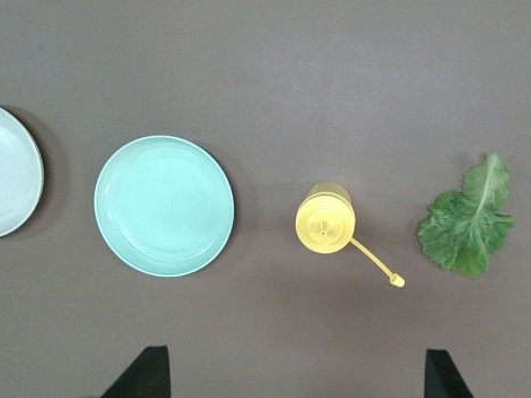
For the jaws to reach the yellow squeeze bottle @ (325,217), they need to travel 0.01 m to the right, 0.01 m up and 0.28 m forward.
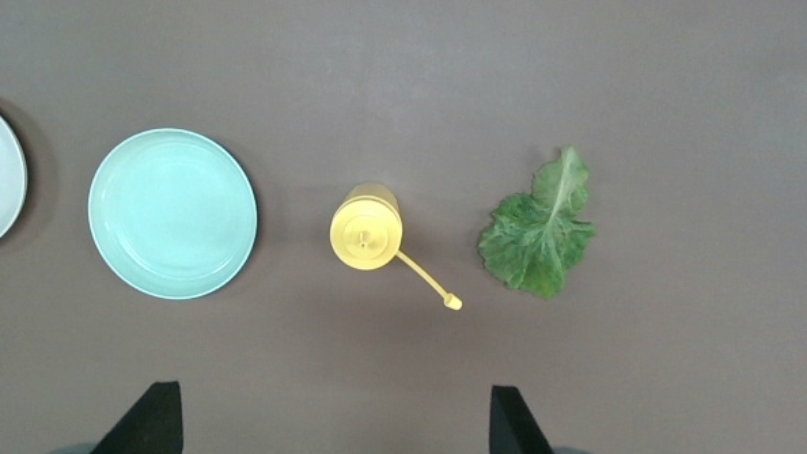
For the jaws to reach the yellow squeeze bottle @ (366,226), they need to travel 0.01 m to the right, 0.01 m up and 0.28 m forward.
